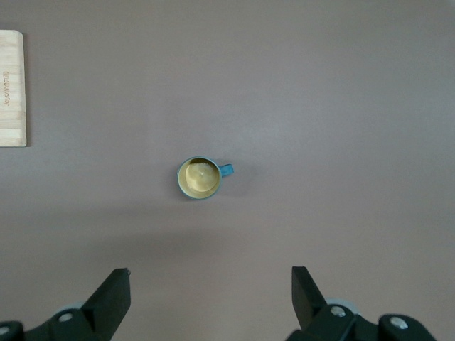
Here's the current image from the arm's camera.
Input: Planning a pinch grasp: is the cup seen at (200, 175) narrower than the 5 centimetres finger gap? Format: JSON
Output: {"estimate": false}
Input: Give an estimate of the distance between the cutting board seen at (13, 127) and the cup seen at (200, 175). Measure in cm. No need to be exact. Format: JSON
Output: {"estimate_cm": 41}
